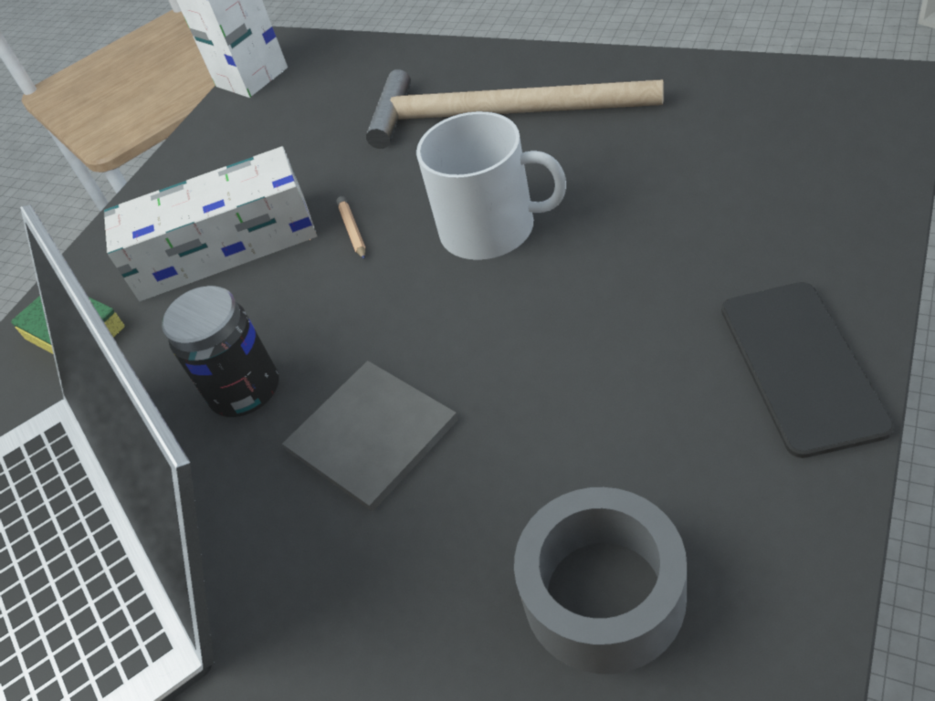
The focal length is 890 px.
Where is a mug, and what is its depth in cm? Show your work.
Pixel: (485, 197)
Edge pixels: (476, 112), (514, 249)
Size in pixels = √((514 − 476)² + (249 − 112)²) = 142 px
Physical size ≈ 12.9 cm
Distance from the camera = focal length × physical size ÷ size in pixels = 890 × 12.9 ÷ 142 = 80.9 cm
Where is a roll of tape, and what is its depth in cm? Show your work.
Pixel: (595, 526)
Edge pixels: (600, 487), (600, 673)
Size in pixels = 673 − 487 = 186 px
Physical size ≈ 11.6 cm
Distance from the camera = focal length × physical size ÷ size in pixels = 890 × 11.6 ÷ 186 = 55.5 cm
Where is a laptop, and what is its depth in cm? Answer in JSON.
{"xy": [96, 525], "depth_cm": 69.7}
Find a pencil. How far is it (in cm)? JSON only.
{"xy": [351, 226], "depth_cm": 88.1}
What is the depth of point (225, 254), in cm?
87.3
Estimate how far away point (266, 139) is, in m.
1.02
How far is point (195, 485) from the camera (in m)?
0.72
